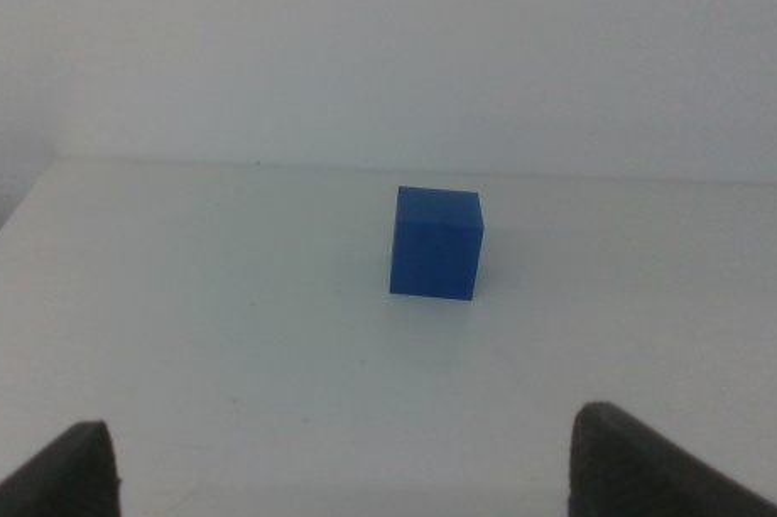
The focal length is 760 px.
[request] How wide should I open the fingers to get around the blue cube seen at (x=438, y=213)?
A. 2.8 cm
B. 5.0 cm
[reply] B. 5.0 cm
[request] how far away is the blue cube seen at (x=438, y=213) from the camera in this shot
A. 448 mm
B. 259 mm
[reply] A. 448 mm
